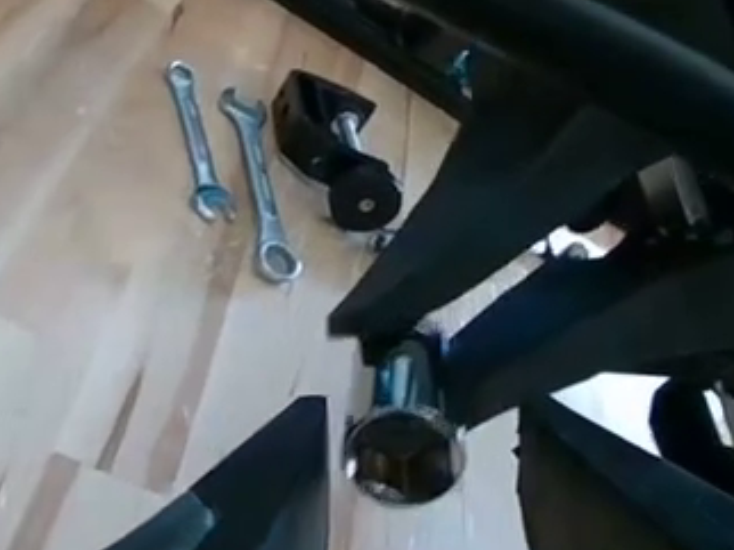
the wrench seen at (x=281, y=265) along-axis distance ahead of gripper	24.9 centimeters
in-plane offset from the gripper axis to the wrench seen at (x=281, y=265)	left by 4.9 centimeters, then down by 5.6 centimeters
